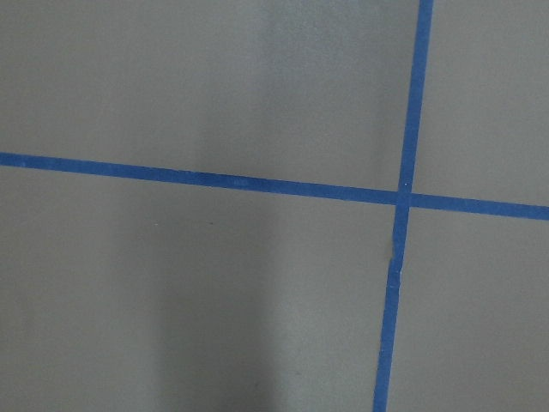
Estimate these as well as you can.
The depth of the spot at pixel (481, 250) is 291 mm.
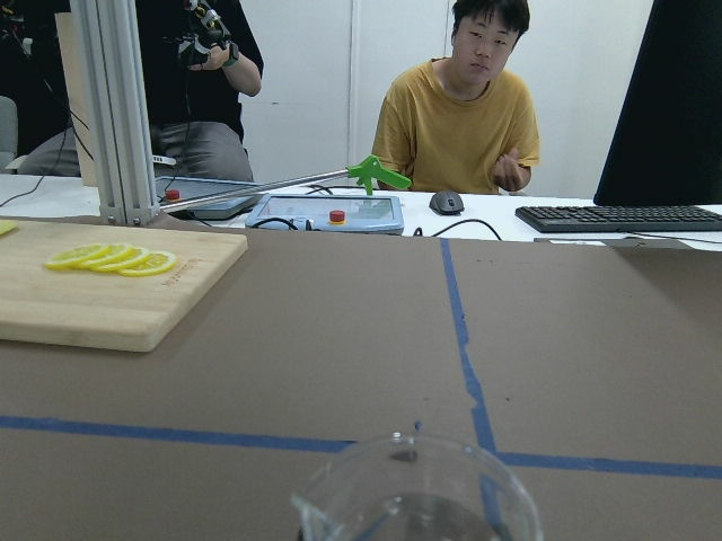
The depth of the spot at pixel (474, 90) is 1571 mm.
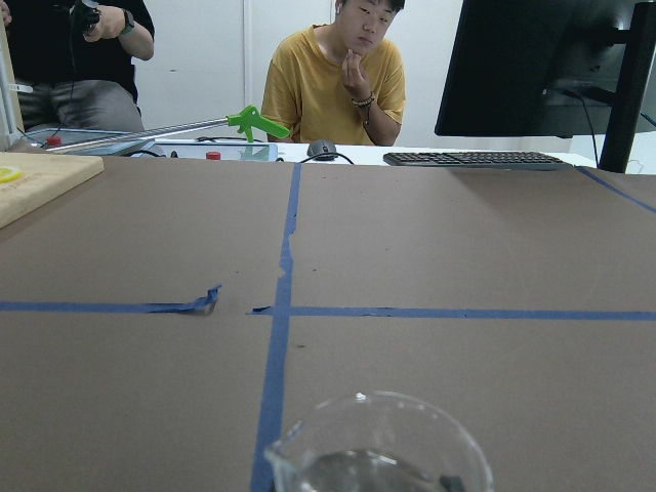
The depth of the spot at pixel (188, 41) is 2335 mm.
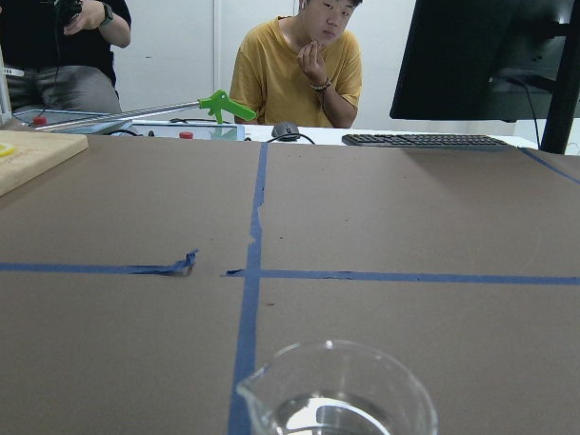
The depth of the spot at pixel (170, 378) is 207 mm.
